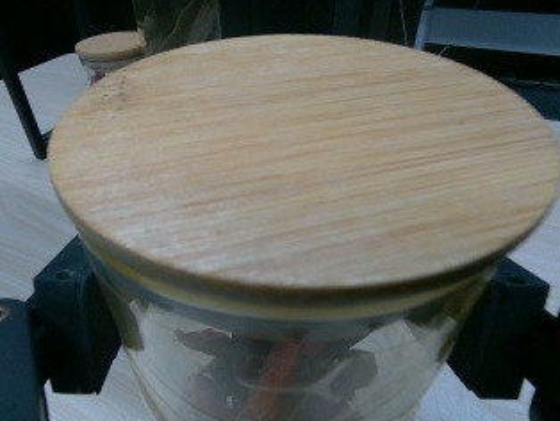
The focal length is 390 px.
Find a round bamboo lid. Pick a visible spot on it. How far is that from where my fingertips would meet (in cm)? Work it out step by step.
Where the fingertips would meet: pixel (265, 229), depth ~ 11.2 cm
Round bamboo lid: pixel (304, 154), depth ~ 5.5 cm
Ahead = object depth - fingertip depth = 5.5 - 11.2 = -5.7 cm
Right of the fingertips ~ 0.1 cm
Down from the fingertips ~ -1.4 cm
Total distance = sqrt(ahead**2 + right**2 + down**2) = sqrt((-5.7)**2 + 0.1**2 + (-1.4)**2) = 5.9 cm
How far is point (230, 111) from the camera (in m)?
0.06
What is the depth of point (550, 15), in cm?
149.8
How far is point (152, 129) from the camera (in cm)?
6.0
